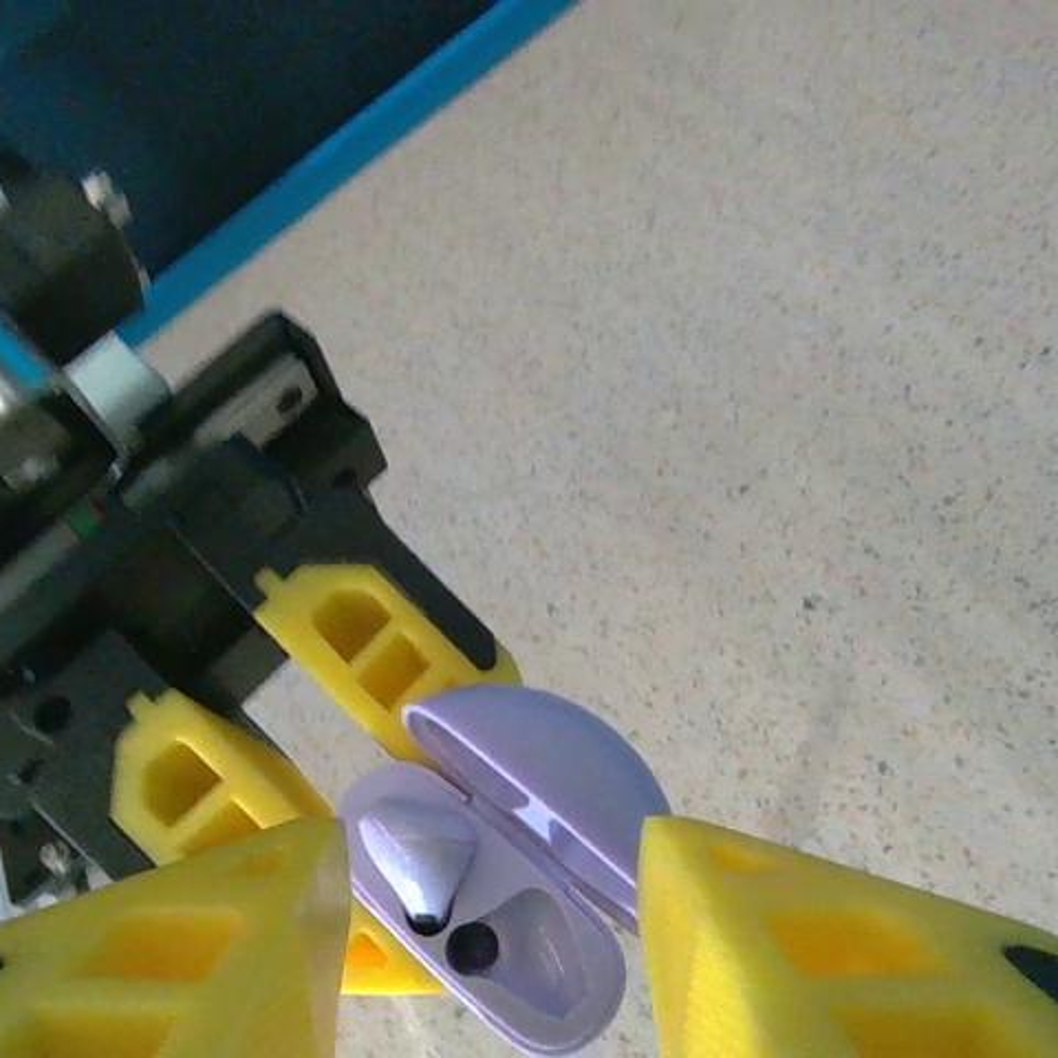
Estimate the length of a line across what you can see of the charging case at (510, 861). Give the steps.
Real size ≈ 4.1 cm
Edges: (430, 968), (610, 728)
Apparent size = √((610 − 430)² + (968 − 728)²) = 300 px
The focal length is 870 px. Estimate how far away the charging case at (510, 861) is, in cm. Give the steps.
Distance = focal length × real size ÷ apparent size = 870 × 4.1 ÷ 300 = 11.9 cm
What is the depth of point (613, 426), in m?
0.445
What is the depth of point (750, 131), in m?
0.505
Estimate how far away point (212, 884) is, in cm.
7.4
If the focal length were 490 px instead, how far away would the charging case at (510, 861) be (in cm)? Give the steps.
Distance = focal length × real size ÷ apparent size = 490 × 4.1 ÷ 300 = 6.7 cm
